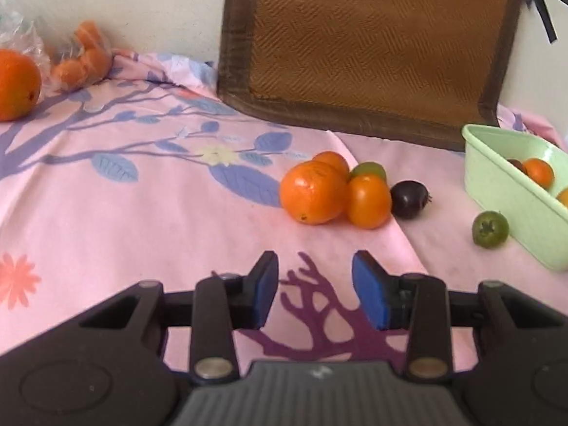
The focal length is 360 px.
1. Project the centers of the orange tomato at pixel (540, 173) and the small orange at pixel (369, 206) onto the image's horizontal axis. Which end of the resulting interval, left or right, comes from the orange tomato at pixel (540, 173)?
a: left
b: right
b
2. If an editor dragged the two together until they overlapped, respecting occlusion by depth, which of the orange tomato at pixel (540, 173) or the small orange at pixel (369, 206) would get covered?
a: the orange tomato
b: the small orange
a
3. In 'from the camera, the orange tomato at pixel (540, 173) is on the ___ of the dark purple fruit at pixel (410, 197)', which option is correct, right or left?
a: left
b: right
b
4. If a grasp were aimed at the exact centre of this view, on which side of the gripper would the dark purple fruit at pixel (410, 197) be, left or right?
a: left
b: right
b
